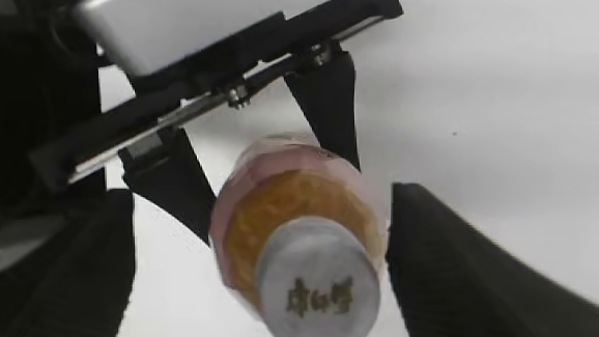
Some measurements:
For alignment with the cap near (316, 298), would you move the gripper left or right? right
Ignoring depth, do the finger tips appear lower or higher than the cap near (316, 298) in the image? higher
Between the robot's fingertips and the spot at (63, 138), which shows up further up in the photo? the spot at (63, 138)
